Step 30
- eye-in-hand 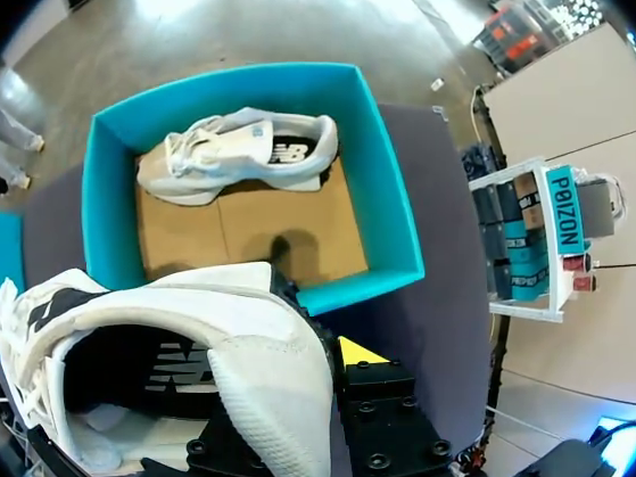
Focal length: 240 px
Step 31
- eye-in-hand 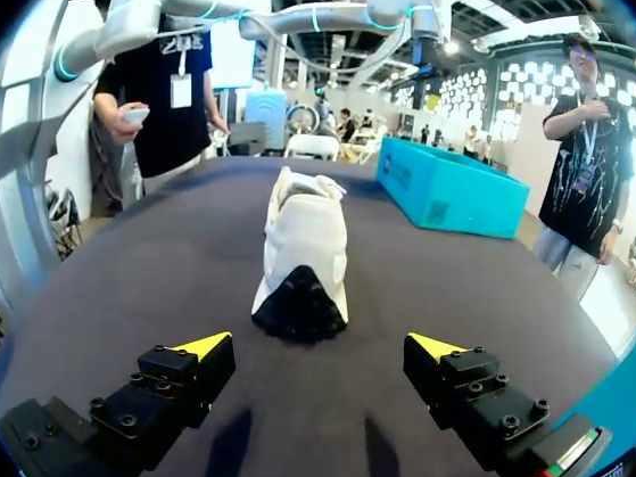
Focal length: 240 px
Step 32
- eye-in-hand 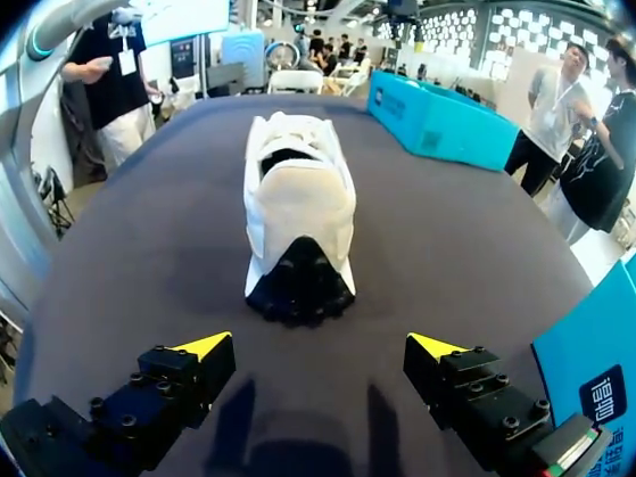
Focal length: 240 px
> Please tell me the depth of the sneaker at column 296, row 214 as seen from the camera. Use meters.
0.131 m
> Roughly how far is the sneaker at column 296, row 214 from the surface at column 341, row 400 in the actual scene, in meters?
0.132 m
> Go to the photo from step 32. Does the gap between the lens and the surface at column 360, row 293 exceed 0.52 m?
Nope
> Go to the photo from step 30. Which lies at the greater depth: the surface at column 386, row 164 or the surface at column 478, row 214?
The surface at column 478, row 214
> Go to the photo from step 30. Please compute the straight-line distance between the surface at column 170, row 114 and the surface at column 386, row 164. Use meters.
0.300 m
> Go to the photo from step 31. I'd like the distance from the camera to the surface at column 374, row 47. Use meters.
5.630 m
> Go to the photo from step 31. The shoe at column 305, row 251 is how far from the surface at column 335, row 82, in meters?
8.099 m
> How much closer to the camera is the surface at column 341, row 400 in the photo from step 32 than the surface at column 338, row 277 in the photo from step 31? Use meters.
0.046 m
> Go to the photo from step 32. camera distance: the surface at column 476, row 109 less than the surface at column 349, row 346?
Nope
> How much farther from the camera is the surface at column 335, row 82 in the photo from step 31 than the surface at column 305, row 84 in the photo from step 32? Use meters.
4.840 m
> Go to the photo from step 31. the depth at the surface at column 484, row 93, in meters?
4.769 m
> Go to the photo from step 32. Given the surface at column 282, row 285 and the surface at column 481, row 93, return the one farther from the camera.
The surface at column 481, row 93
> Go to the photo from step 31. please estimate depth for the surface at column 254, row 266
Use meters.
0.292 m
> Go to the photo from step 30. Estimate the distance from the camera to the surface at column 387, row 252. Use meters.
0.318 m
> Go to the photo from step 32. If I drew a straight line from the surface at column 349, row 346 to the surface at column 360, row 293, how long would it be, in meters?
0.053 m
